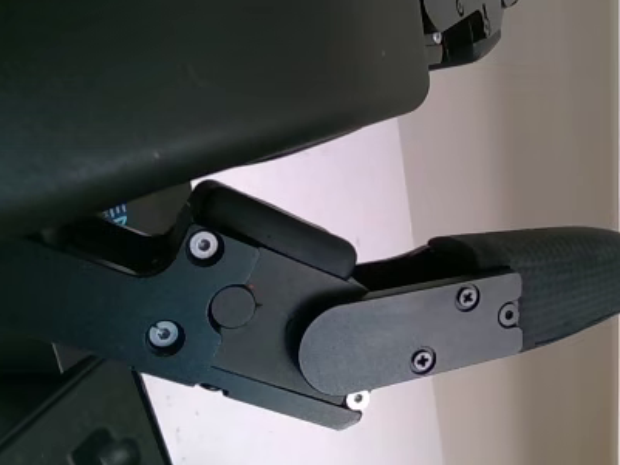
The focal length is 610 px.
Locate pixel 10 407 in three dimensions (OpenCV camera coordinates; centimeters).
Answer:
(-8.5, 5.0, 18.1)

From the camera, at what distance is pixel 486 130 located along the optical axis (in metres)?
0.476

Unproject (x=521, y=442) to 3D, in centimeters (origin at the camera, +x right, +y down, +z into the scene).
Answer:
(21.3, 21.2, 59.1)

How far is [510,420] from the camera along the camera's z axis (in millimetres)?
585

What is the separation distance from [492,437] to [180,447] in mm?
406

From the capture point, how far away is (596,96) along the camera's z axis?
0.433 metres

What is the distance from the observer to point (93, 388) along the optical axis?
7.64 inches

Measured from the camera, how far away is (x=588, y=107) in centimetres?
43.8

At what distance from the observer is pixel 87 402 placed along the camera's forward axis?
191mm

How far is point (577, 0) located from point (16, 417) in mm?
422

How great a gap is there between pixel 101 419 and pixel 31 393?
22mm

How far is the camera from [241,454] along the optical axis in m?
0.342

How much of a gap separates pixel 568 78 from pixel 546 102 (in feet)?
0.079

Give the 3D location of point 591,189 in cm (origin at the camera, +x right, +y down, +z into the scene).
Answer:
(22.3, -3.4, 46.0)

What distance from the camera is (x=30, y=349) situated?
0.633 feet

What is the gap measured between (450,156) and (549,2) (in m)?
0.140

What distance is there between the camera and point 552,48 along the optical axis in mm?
434
